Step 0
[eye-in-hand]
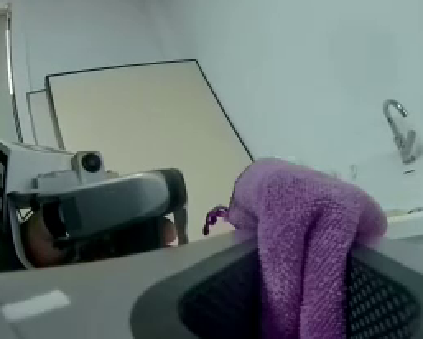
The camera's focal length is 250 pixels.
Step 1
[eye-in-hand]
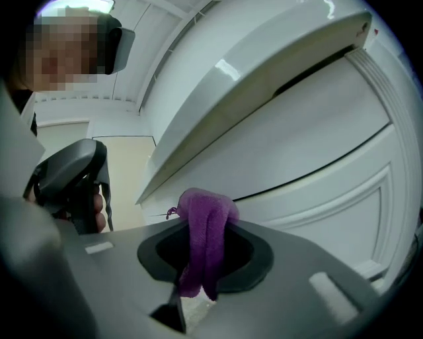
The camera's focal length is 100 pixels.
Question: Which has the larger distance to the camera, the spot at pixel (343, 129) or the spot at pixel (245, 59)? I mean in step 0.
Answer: the spot at pixel (245, 59)

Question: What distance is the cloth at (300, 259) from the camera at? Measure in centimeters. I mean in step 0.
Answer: 8.8cm

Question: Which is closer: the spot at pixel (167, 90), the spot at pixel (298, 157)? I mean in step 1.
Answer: the spot at pixel (298, 157)

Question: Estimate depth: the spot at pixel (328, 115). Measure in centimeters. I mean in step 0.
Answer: 99.6cm

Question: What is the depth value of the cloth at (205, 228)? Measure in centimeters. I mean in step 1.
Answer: 8.2cm

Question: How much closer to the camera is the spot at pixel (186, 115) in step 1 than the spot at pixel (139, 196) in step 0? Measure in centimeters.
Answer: 5.8cm

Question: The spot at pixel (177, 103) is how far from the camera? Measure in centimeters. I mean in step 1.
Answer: 95.9cm

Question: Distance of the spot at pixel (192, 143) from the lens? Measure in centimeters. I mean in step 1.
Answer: 13.7cm

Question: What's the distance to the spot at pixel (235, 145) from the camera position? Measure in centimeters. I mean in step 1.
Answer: 12.8cm

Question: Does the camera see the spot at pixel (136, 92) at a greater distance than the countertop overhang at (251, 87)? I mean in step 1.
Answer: yes

